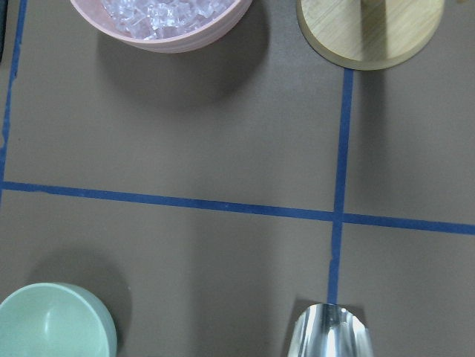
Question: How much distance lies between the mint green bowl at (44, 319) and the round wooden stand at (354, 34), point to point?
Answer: 47.1 centimetres.

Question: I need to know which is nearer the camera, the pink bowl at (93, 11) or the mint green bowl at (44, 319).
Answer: The pink bowl.

